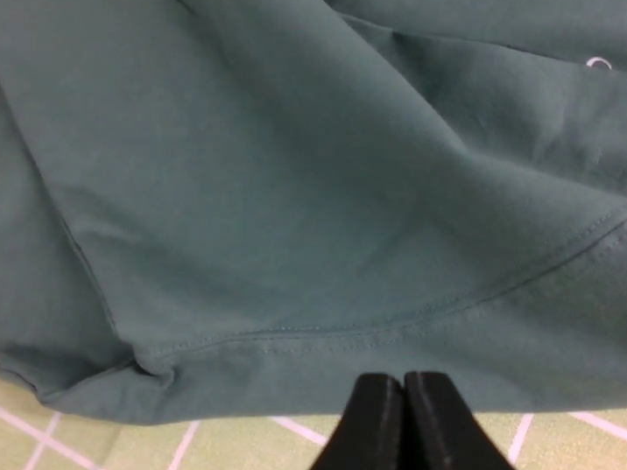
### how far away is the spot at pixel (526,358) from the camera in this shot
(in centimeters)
23.8

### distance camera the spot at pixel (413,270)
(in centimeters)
25.7

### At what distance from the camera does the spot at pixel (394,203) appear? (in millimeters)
264

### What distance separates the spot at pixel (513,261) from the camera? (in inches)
9.7

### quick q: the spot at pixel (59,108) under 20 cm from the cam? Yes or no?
No

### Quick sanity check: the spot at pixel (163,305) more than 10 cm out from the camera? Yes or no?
Yes

